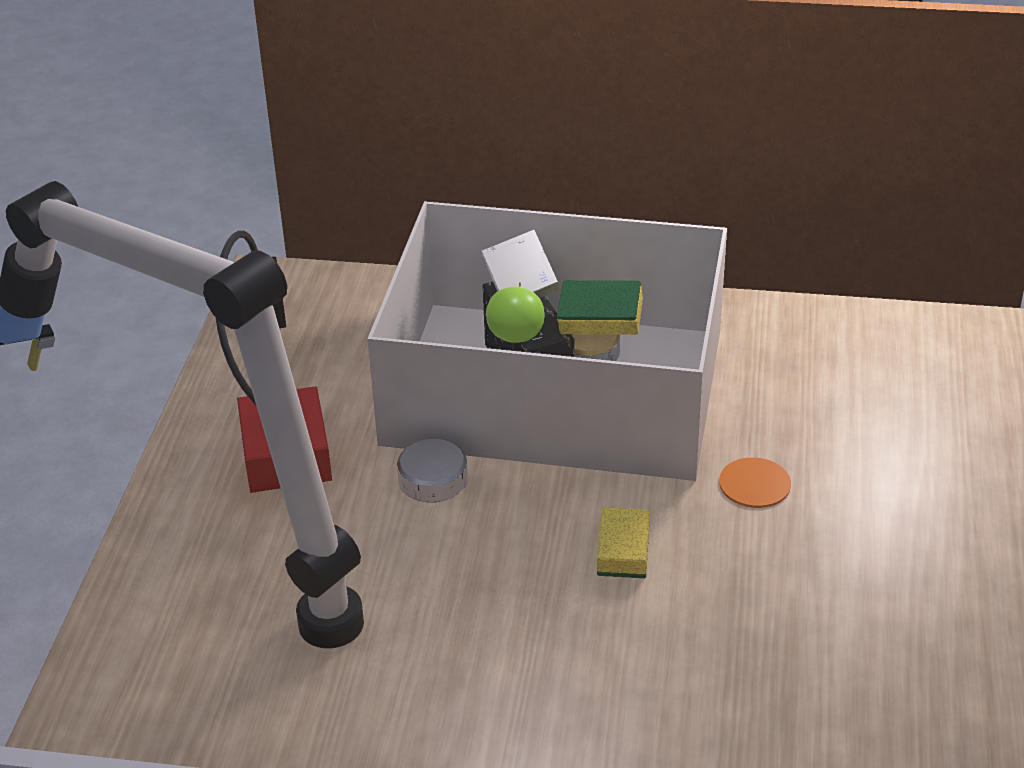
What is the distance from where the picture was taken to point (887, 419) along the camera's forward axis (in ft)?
7.238

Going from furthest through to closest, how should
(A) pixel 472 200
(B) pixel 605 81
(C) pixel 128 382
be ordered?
(C) pixel 128 382, (A) pixel 472 200, (B) pixel 605 81

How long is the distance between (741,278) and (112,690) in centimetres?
125.7

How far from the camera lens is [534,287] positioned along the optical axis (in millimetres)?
2203

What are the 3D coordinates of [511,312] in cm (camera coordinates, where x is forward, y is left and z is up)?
(212.5, 0.1, 8.7)

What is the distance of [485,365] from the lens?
2073 millimetres

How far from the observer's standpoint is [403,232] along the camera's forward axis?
2770 millimetres

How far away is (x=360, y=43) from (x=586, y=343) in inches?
24.43

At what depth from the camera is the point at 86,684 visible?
1895mm

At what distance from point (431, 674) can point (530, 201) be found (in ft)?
3.303

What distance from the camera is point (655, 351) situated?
7.609 feet

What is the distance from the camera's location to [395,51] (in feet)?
8.417

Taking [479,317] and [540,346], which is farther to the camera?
[479,317]

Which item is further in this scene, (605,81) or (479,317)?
(605,81)

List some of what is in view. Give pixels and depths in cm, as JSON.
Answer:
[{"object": "box", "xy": [521, 265], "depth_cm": 221.5}]

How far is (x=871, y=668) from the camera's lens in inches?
74.31

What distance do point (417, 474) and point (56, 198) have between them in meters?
0.526

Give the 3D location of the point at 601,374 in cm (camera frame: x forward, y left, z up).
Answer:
(204.8, -10.5, 1.1)
